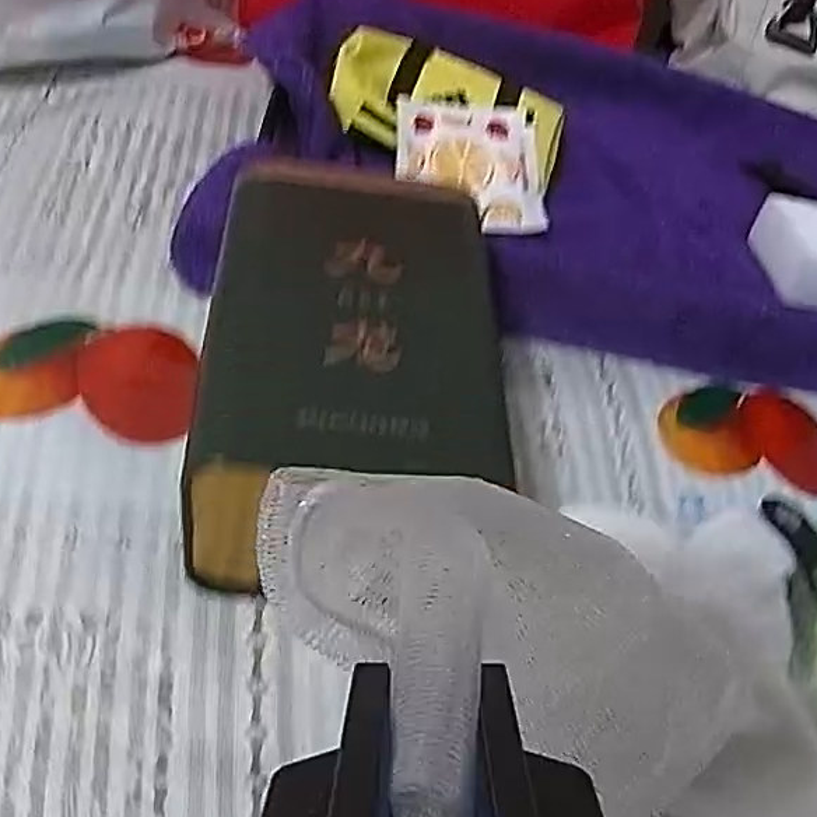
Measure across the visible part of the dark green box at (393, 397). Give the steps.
True size ≈ 7.7 cm
Edge pixels: (200, 367), (508, 416)
Size in the image = √((508 − 200)² + (416 − 367)²) = 312 px
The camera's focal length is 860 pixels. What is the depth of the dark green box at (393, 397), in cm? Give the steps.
Depth = focal length × true size ÷ size in the image = 860 × 7.7 ÷ 312 = 21.2 cm
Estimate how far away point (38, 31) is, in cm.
33.1
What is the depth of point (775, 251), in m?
0.373
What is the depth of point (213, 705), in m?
0.214
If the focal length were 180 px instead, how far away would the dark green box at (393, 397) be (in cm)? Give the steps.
Depth = focal length × true size ÷ size in the image = 180 × 7.7 ÷ 312 = 4.4 cm
